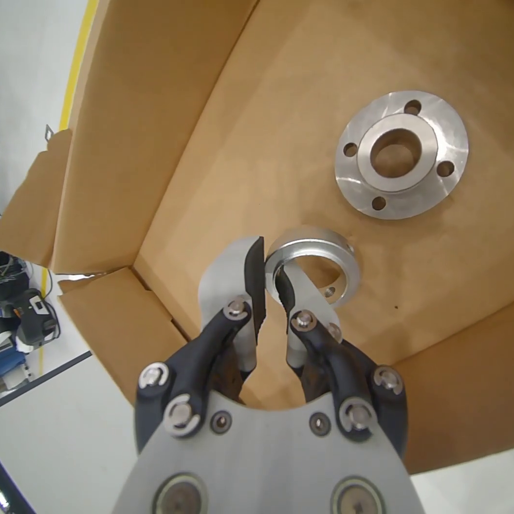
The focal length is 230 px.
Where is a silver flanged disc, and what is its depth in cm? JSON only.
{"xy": [400, 157], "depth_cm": 10.9}
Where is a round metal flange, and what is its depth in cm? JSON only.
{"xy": [301, 241], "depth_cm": 10.9}
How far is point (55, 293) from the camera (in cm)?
238.3
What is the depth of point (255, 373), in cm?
19.3
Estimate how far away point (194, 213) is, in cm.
18.2
